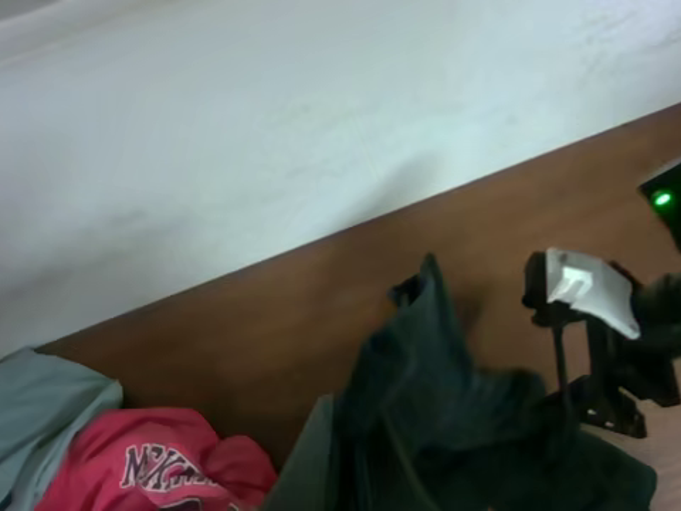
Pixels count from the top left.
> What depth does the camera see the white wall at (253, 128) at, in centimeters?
It's 43.9 cm away.
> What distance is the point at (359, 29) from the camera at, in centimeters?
38.7 cm from the camera.
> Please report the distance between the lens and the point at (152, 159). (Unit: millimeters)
Approximately 432 mm.
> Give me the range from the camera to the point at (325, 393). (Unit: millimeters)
Its depth is about 535 mm.
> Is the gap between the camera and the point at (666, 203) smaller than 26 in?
Yep
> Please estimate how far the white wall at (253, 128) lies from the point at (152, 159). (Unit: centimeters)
About 9.8 cm, straight-line.
